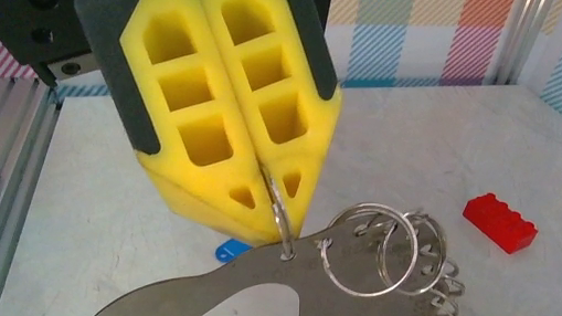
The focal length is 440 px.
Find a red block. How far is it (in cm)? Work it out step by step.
Location: (507, 229)
Endpoints: (472, 199), (528, 245)
Span in the image = √((528 − 472)² + (245 − 199)²) = 72 px
Real span ≈ 6.8 cm
Distance = focal length × real span ÷ span in the image = 440 × 6.8 ÷ 72 = 41.6 cm
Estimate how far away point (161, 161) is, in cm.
9.6
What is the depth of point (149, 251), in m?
0.378
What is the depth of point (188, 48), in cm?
10.0
